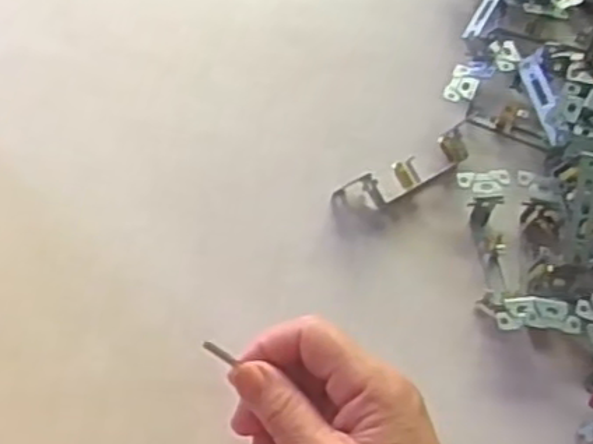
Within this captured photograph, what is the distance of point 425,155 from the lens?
532mm

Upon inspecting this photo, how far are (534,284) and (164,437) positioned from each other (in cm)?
23.3

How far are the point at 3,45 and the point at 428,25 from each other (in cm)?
29.7

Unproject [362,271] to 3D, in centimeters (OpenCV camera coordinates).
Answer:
(4.0, 3.0, 50.6)

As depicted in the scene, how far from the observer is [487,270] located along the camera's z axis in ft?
1.673

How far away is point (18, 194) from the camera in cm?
52.1

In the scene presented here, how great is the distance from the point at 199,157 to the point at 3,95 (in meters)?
0.139

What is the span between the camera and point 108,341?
0.468 metres

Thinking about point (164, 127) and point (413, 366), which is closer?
point (413, 366)

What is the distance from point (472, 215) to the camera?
0.525 m

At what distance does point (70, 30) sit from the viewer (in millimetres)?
589

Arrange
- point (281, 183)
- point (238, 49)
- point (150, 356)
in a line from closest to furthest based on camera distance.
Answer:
point (150, 356) < point (281, 183) < point (238, 49)

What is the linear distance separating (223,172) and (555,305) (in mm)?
217

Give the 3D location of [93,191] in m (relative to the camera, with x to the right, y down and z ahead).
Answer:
(-0.126, -0.019, 0.523)

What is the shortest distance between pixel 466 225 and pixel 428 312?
6.4 cm

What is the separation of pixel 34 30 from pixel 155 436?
308 mm

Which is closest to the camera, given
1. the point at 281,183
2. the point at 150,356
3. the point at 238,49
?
the point at 150,356

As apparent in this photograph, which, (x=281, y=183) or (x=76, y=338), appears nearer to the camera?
(x=76, y=338)

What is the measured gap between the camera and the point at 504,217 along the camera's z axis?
519mm

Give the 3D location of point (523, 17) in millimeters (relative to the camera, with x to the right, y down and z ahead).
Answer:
(164, -147, 600)

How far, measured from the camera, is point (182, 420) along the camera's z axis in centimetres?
44.1

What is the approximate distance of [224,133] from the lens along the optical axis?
0.549m
